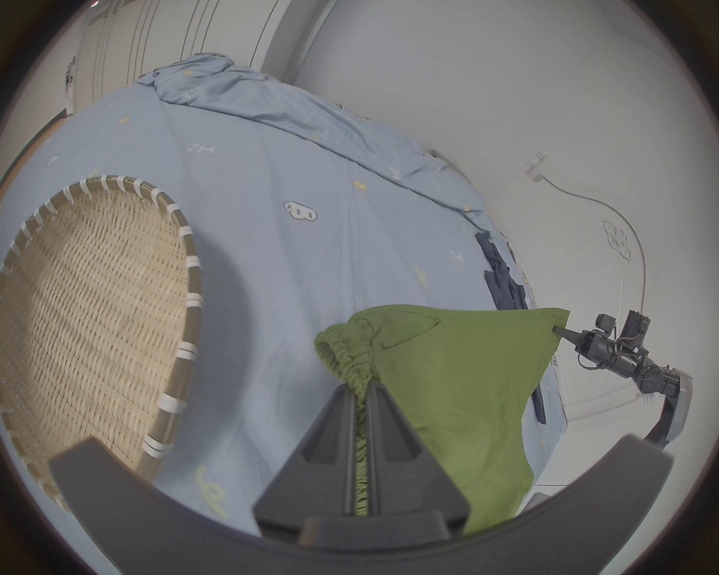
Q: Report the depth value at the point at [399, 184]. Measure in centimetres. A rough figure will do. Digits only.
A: 51
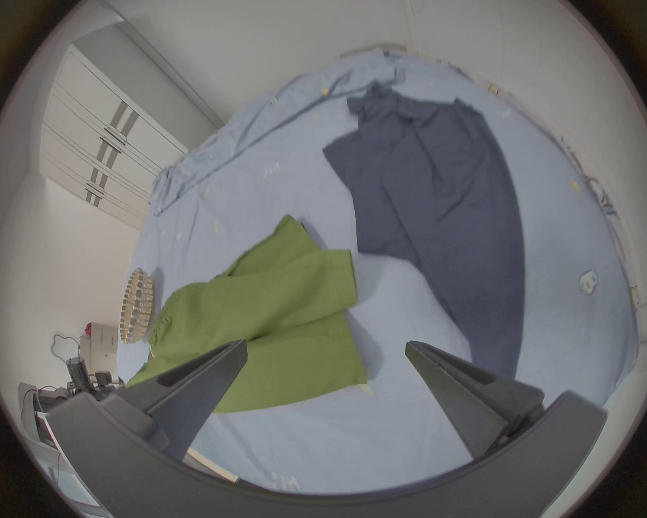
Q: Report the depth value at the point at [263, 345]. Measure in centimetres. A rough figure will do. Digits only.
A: 21
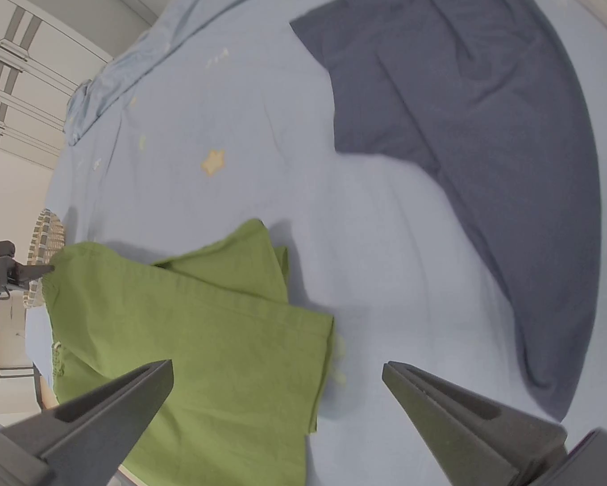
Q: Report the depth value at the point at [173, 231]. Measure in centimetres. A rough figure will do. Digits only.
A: 25
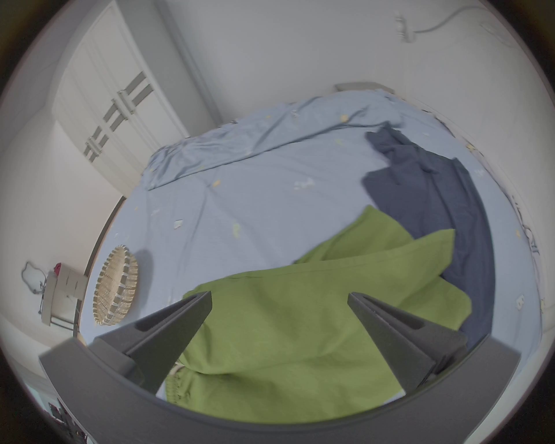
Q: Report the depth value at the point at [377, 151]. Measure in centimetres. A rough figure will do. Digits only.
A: 37
